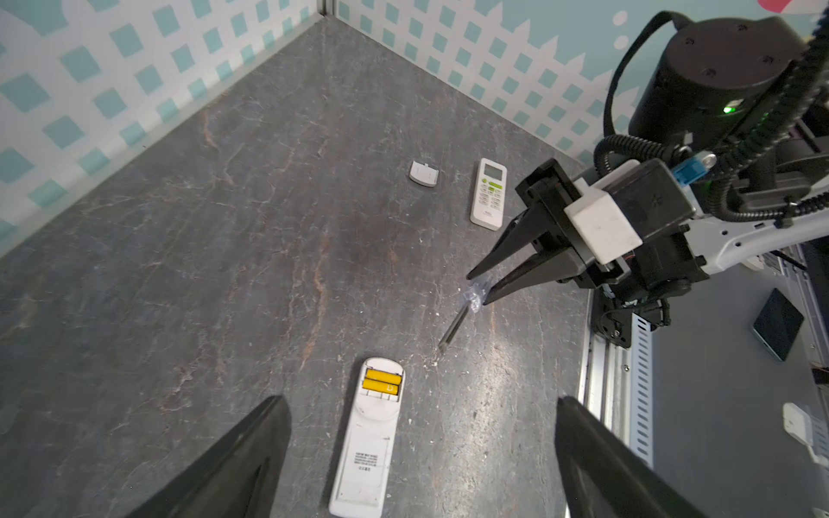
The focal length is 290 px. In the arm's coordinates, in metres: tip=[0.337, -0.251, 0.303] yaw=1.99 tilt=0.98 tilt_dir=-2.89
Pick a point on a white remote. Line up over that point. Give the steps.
White remote: pixel (358, 491)
Where the gripper would land: (359, 417)
Offset right in the picture: about 0.005 m
Offset up in the picture: about -0.065 m
Picture right, in the arm's axes = (cos(yaw), sin(yaw)) = (cos(1.99), sin(1.99)) = (-0.407, 0.913)
Picture up, in the arm's axes = (-sin(yaw), cos(yaw)) = (-0.913, -0.407)
Move = offset right * picture right + offset up * picture up = 0.005 * (-0.407, 0.913) + (-0.065) * (-0.913, -0.407) = (0.057, 0.031) m
Target = tip + move = (0.337, -0.251) + (0.057, 0.031) = (0.394, -0.220) m
Distance to move = sqrt(0.057^2 + 0.031^2) = 0.065 m
Already lined up (within 0.02 m)? 0.065 >= 0.02, so no
